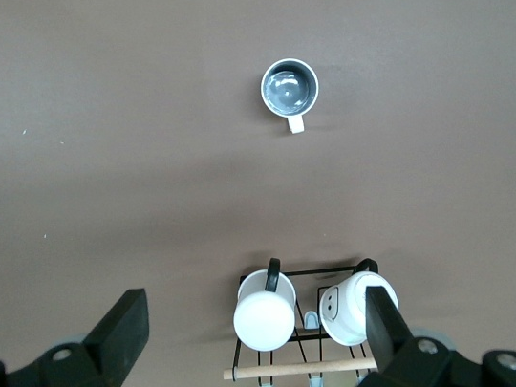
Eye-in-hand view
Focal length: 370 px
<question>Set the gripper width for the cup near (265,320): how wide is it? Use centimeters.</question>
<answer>Side to side, the width of the cup near (265,320) is about 8cm.</answer>
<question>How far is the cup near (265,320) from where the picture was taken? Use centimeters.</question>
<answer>The cup near (265,320) appears at a camera distance of 50cm.</answer>
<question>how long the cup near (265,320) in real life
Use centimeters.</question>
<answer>The maximum extent of the cup near (265,320) is roughly 12cm.</answer>
